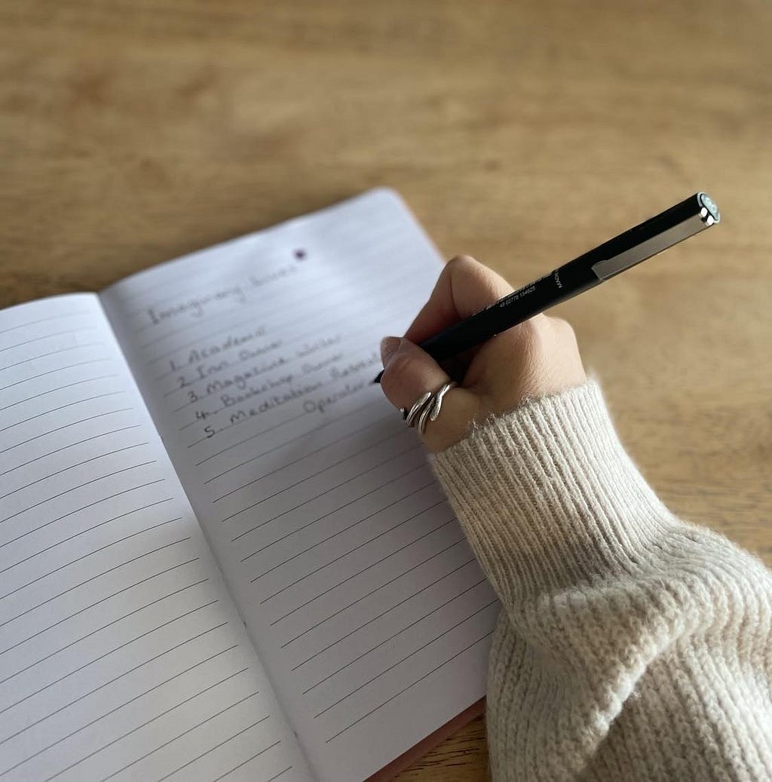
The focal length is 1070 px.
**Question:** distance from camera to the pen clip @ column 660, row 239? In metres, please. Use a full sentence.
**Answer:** The camera sees the pen clip @ column 660, row 239 at a depth of 0.326m.

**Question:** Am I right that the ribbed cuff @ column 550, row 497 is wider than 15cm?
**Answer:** no

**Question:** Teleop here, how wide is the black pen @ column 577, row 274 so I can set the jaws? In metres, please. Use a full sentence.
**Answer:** The real-world width of the black pen @ column 577, row 274 is close to 0.010m.

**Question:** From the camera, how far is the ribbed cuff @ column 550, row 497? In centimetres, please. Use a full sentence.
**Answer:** From the lens, the ribbed cuff @ column 550, row 497 is about 35.8cm away.

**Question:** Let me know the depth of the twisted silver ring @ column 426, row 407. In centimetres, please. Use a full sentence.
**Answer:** Seen from the camera, the twisted silver ring @ column 426, row 407 lies at a depth of 37.6cm.

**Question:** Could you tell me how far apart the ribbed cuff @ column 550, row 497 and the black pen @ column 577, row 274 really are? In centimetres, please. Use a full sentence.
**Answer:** The distance of the ribbed cuff @ column 550, row 497 from the black pen @ column 577, row 274 is about 7.4cm.

